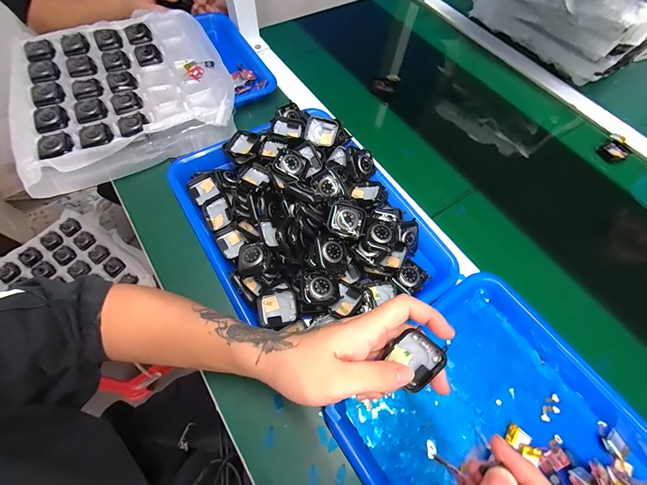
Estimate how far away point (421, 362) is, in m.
0.225
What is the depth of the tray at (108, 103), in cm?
46.2
